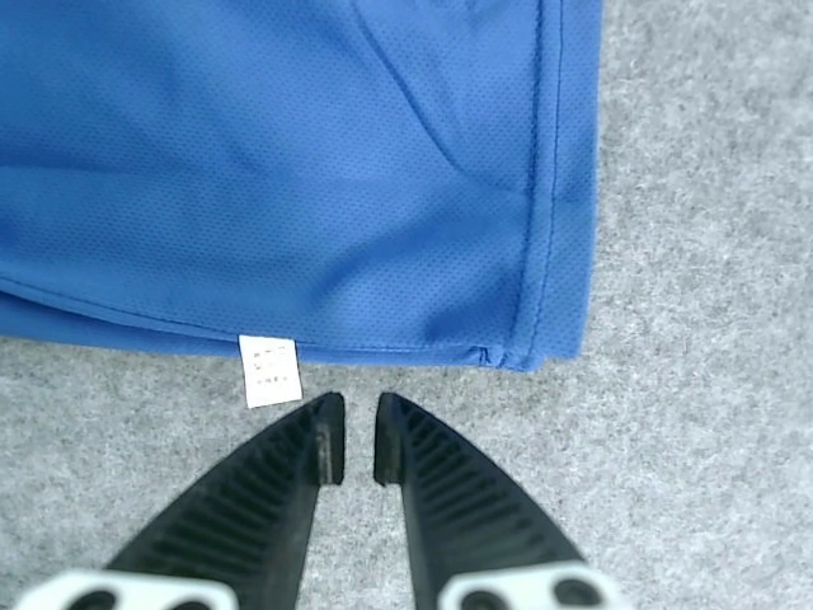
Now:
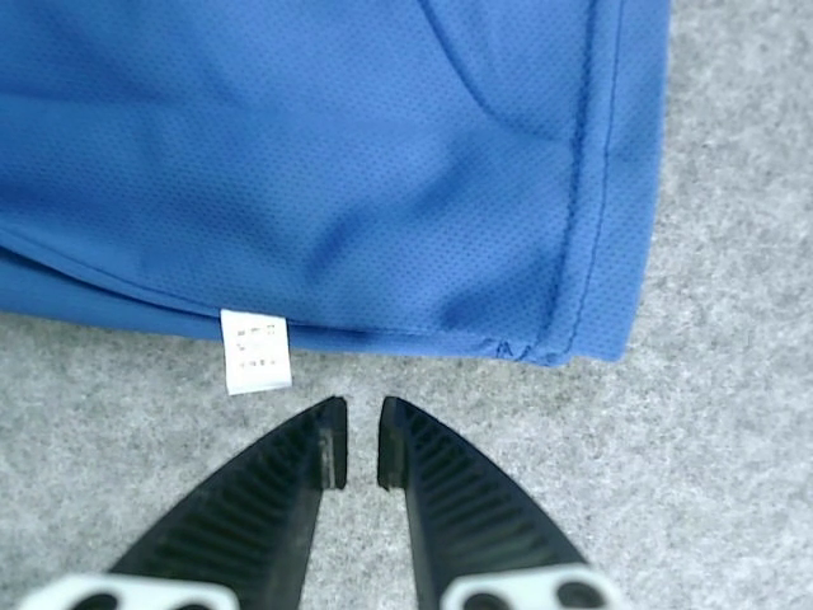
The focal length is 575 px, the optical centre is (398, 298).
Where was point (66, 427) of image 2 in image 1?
[118, 438]
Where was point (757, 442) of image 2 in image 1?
[701, 432]
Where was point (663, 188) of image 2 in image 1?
[606, 224]
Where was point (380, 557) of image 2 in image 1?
[384, 541]
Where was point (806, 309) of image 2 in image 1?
[733, 318]
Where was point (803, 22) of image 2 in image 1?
[713, 85]
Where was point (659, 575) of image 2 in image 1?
[625, 550]
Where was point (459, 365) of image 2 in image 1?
[444, 375]
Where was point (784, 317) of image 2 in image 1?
[715, 325]
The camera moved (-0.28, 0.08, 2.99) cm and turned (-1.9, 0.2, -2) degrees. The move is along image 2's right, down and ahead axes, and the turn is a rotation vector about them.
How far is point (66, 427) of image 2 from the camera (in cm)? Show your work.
In image 1: (118, 438)
Lens distortion: small
Without the rotation = (118, 438) rotated by (1.9, -0.2, 2) degrees = (113, 408)
Shift in x = 113 - 66 = 47 px
Pixels from centre = 113 - 398 = -285 px
Depth = (focal length · move right - pixels from centre · move ahead) / shift = (575 · (-0.28) - (-285) · 2.99) / 47 = (-161 - (-852.15)) / 47 = 691.15 / 47 = 14.7 cm
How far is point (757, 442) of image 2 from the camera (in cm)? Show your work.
In image 1: (701, 432)
Lens distortion: small
Without the rotation = (701, 432) rotated by (1.9, -0.2, 2) degrees = (692, 422)
Shift in x = 692 - 757 = -65 px
Pixels from centre = 692 - 398 = 294 px
Depth = (focal length · move right - pixels from centre · move ahead) / shift = (575 · (-0.28) - 294 · 2.99) / (-65) = (-161 - 879.06) / (-65) = -1040.06 / (-65) = 16.0 cm
